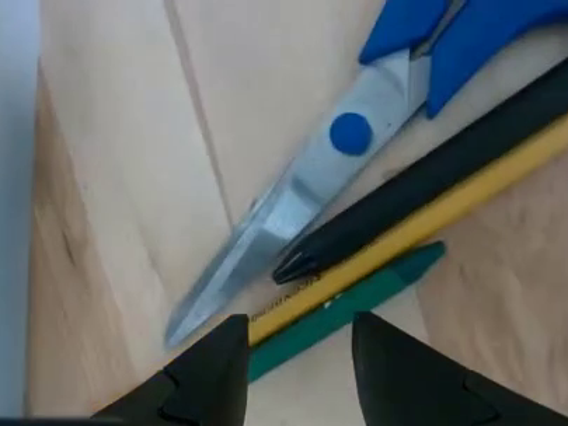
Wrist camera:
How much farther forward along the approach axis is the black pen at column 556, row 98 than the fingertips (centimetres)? That'd be 1.0 cm.
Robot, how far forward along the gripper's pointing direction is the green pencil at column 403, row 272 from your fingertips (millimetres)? 10 mm in the pointing direction.
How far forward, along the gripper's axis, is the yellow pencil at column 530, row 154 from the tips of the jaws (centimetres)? I'd say 0.9 cm.
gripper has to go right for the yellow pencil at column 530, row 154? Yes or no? Yes
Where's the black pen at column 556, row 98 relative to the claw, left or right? Right, no doubt.
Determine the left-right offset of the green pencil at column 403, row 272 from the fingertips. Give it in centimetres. My estimate is 2.6 cm right.
